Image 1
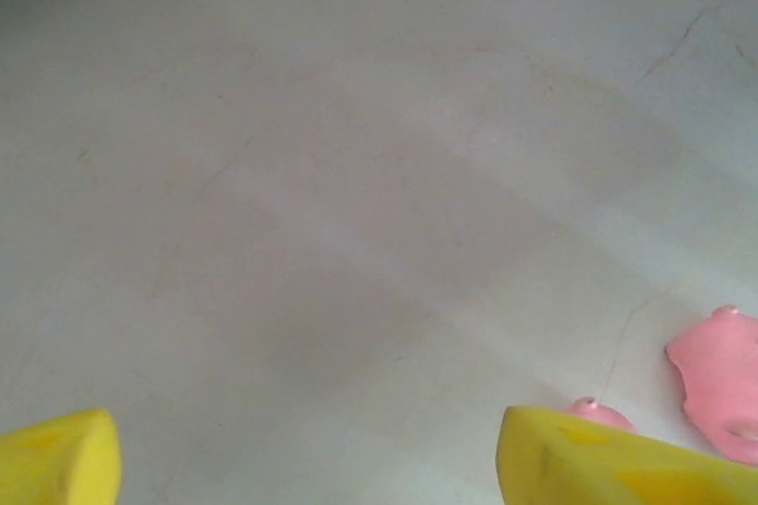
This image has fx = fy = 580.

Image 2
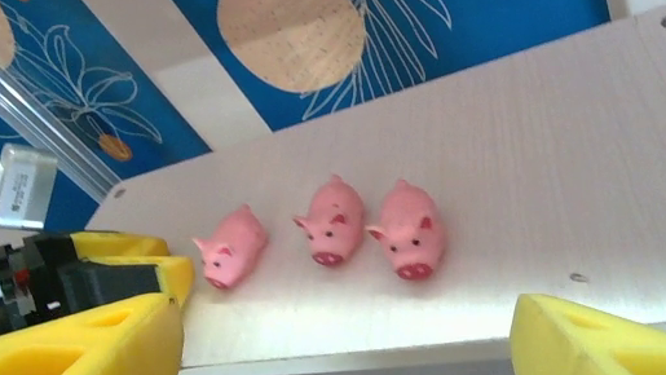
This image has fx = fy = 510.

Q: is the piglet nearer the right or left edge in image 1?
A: right
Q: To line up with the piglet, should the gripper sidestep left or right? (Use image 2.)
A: left
